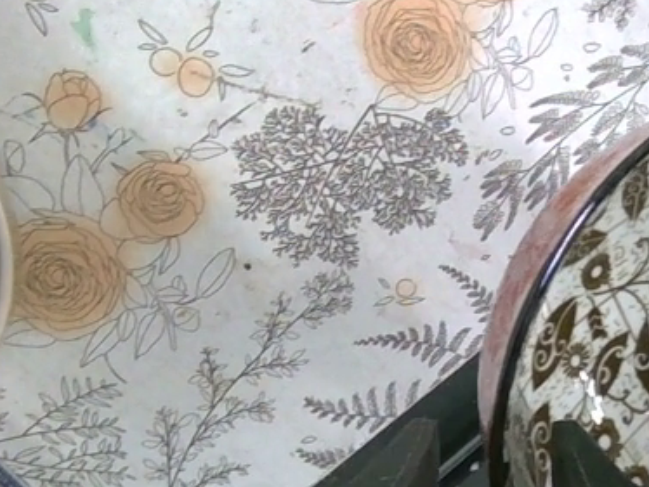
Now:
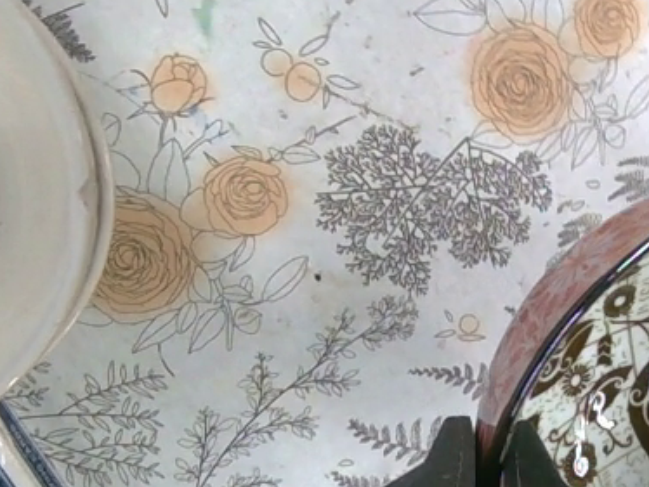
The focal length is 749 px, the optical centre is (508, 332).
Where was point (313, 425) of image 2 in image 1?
[270, 409]
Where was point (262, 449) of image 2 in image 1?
[225, 439]
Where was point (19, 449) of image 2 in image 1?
out of view
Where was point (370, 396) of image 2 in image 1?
[320, 372]
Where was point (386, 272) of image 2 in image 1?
[314, 251]
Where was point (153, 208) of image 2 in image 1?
[73, 226]
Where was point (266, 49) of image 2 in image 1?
[152, 50]
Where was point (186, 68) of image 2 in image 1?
[77, 82]
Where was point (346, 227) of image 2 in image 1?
[266, 214]
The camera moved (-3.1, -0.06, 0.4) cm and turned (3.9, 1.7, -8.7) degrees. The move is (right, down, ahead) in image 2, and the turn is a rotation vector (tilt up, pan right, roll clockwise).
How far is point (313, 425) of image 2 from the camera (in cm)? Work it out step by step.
Same point in image 1: (270, 409)
Lens distortion: small
Corrected for the turn = (270, 409) rotated by (-3.9, -1.7, 8.7) degrees = (230, 422)
Parallax in x = 230 − 313 = -83 px
Pixels from centre = 230 − 508 = -278 px
Depth = (focal length × move right − pixels from centre × move ahead) ÷ parallax = (749 × (-3.1) − (-278) × 0.4) ÷ (-83) = (-2321.9 − (-111.2)) ÷ (-83) = -2210.7 ÷ (-83) = 26.6 cm
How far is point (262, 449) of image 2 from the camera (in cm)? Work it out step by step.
Same point in image 1: (225, 439)
Lens distortion: small
Corrected for the turn = (225, 439) rotated by (-3.9, -1.7, 8.7) degrees = (179, 446)
Parallax in x = 179 − 262 = -83 px
Pixels from centre = 179 − 508 = -329 px
Depth = (focal length × move right − pixels from centre × move ahead) ÷ parallax = (749 × (-3.1) − (-329) × 0.4) ÷ (-83) = (-2321.9 − (-131.6)) ÷ (-83) = -2190.3 ÷ (-83) = 26.4 cm
